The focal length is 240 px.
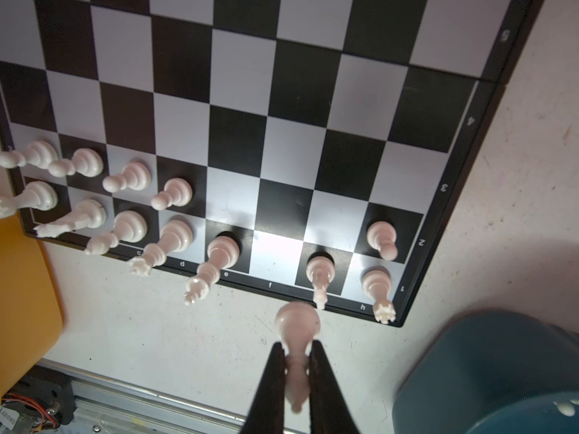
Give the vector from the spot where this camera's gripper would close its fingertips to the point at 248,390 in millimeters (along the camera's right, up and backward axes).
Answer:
(-39, -105, -140)

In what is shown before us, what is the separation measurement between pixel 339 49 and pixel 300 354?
0.124m

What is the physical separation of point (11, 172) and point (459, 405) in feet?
1.014

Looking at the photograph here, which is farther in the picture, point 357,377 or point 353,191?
point 357,377

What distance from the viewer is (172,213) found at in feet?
0.514

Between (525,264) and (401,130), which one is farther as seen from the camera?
(525,264)

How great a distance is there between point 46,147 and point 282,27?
15.4cm

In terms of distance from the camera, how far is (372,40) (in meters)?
0.111

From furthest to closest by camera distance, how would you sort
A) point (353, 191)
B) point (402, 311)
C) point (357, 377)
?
point (357, 377), point (402, 311), point (353, 191)

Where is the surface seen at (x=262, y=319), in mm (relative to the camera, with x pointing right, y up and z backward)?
(-22, -79, -201)

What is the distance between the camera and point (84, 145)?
15.0 centimetres

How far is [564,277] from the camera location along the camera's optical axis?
15.2 centimetres

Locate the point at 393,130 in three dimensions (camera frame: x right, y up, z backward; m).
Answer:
(0.053, 0.041, -0.122)

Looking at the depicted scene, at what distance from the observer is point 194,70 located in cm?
12.6

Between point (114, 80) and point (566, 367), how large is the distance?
0.268 m

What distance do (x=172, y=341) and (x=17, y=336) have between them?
107 millimetres

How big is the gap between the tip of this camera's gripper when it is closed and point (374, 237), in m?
0.073

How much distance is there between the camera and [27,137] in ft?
0.505

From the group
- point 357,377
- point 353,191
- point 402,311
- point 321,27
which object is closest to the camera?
point 321,27

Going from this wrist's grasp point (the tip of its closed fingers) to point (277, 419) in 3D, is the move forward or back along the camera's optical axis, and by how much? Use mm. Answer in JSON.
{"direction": "back", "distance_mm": 34}

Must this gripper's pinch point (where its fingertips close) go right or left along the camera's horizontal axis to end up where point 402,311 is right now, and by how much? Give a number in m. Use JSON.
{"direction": "right", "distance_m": 0.073}

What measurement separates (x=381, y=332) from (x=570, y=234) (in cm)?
13.0

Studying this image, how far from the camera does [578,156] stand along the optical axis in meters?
0.128

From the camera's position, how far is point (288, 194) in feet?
0.464

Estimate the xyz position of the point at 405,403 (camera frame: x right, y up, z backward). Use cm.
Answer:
(8.8, -13.2, -18.3)

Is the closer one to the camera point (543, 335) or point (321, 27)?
point (321, 27)

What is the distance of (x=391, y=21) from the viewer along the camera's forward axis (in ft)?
0.352
